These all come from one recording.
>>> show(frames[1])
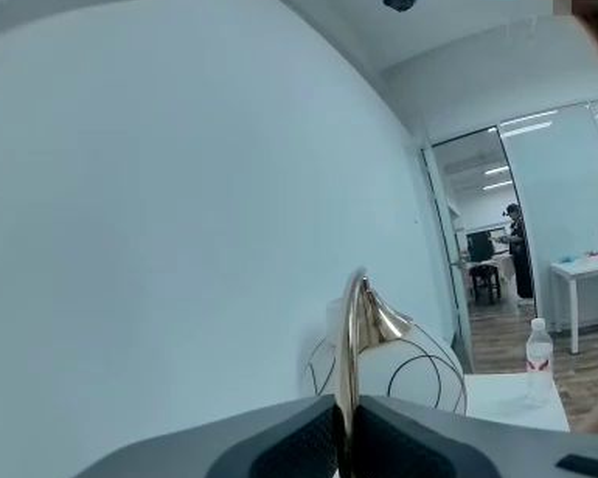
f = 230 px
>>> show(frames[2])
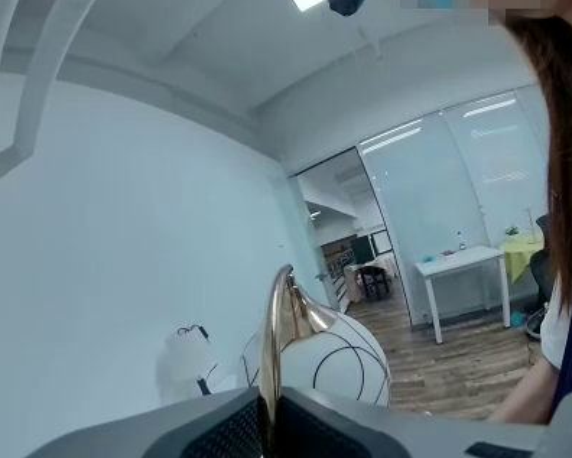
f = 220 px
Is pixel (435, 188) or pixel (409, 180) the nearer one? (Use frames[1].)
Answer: Pixel (409, 180).
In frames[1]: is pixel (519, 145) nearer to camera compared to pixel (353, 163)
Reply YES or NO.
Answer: NO.
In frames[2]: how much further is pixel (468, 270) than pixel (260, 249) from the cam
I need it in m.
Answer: About 0.33 m.
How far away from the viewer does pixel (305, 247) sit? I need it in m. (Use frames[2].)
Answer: About 2.61 m.
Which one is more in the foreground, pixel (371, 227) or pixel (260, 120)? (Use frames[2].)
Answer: Pixel (260, 120).
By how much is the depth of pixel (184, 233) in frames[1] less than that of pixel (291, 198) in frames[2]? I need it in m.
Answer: 2.33 m.
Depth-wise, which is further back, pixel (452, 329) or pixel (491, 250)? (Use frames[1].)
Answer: Pixel (491, 250).
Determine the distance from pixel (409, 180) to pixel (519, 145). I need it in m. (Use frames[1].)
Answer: About 1.43 m.
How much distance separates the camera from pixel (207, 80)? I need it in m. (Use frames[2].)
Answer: About 2.23 m.
